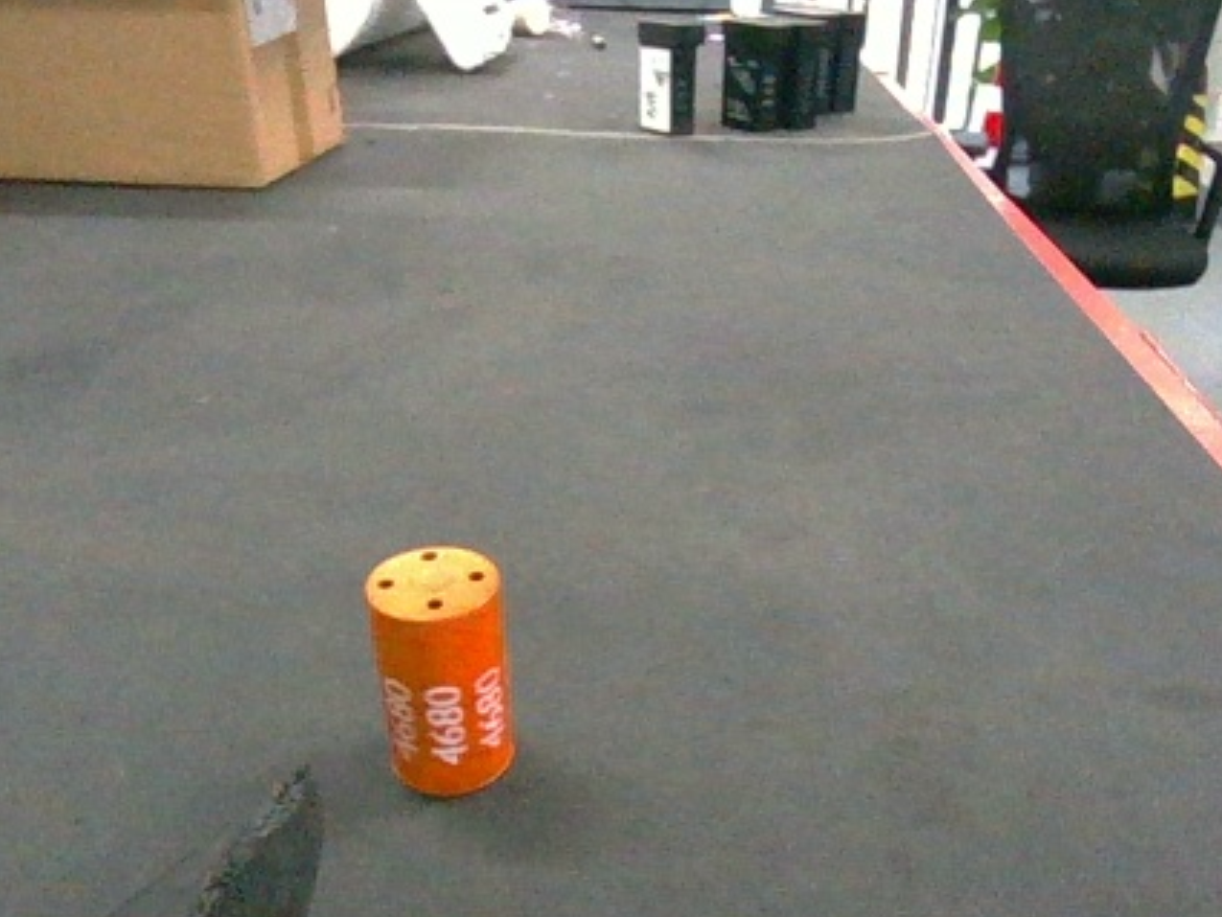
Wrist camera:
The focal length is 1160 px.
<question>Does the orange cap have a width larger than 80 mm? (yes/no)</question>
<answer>no</answer>
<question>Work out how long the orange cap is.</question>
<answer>91 mm</answer>
